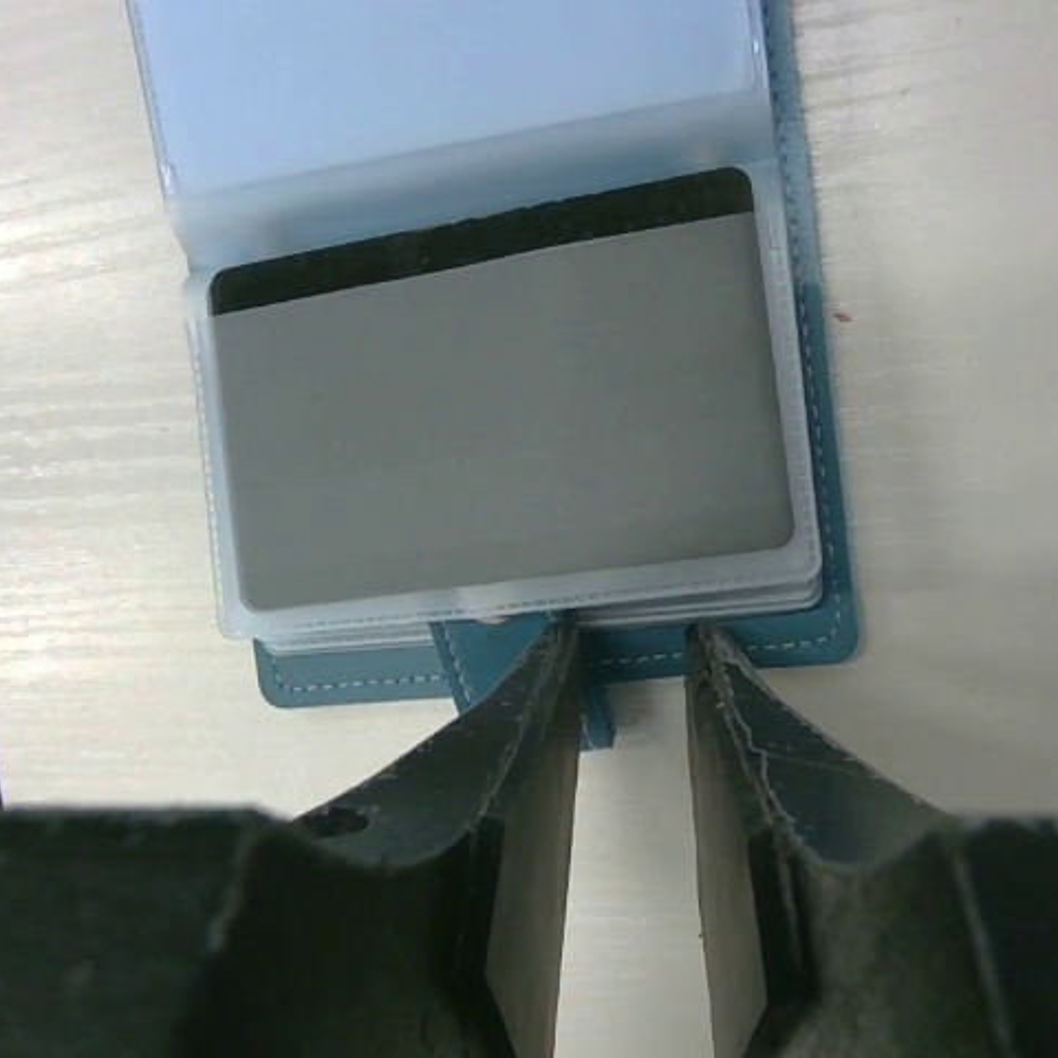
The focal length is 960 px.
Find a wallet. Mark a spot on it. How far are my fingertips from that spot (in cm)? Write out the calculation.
Where the fingertips would meet: at (630, 640), depth ≈ 15.0 cm
Wallet: at (486, 186), depth ≈ 13.9 cm
Forward = object depth - fingertip depth = 13.9 - 15.0 = -1.1 cm
Right of the fingertips ≈ -2.1 cm
Down from the fingertips ≈ -6.7 cm
Straight-line distance = √(forward² + right² + down²) = √((-1.1)² + (-2.1)² + (-6.7)²) = 7.1 cm
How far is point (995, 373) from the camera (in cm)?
14.0
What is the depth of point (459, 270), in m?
0.141
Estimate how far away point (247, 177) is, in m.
0.147
